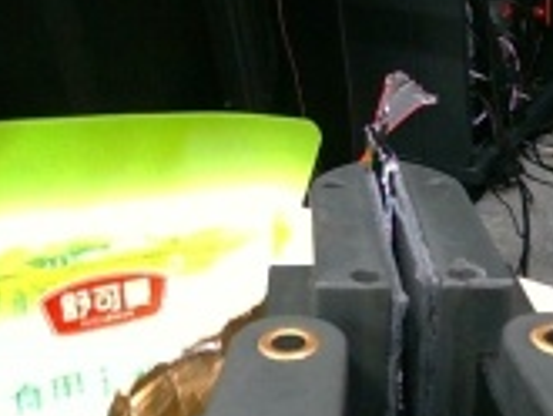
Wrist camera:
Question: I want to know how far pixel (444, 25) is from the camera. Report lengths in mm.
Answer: About 1529 millimeters.

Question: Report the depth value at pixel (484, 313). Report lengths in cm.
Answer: About 7.6 centimeters.

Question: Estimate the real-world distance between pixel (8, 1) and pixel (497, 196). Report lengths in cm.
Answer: About 115.3 centimeters.

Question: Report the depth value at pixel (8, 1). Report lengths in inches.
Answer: About 48.0 inches.

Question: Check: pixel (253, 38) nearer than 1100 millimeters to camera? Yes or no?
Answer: No.

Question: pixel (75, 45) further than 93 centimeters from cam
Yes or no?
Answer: Yes.

